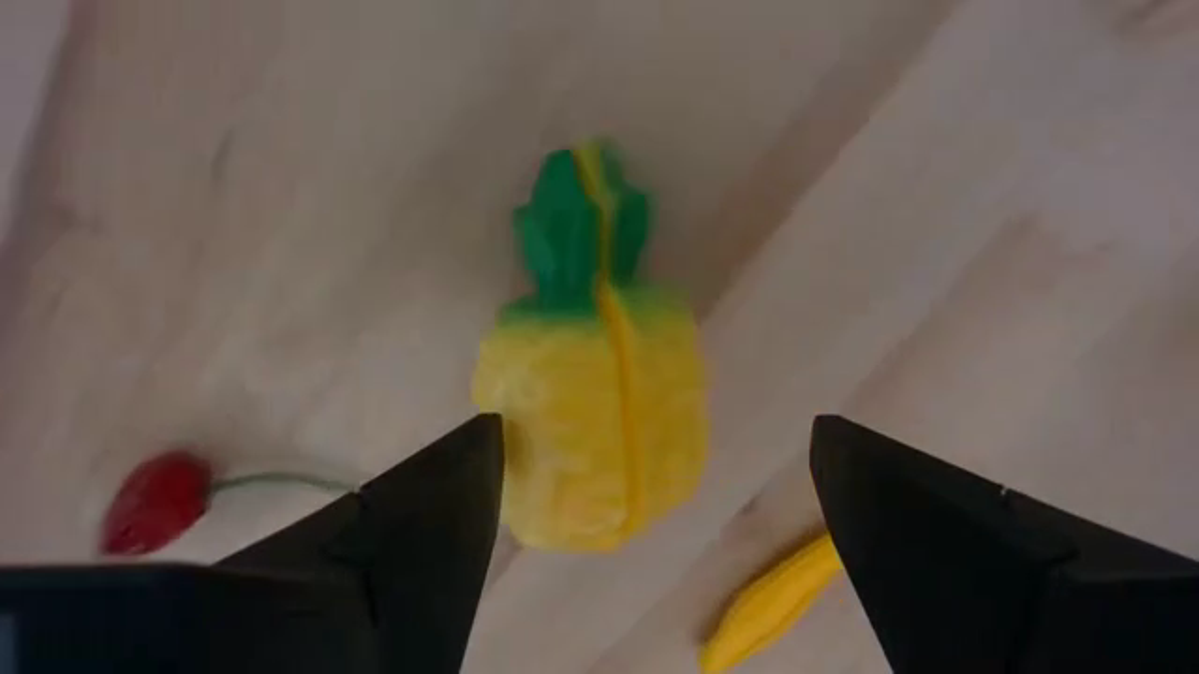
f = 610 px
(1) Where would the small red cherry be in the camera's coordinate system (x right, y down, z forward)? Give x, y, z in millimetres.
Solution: (-108, 39, 144)
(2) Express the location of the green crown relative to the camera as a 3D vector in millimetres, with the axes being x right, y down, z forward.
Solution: (-8, -19, 114)
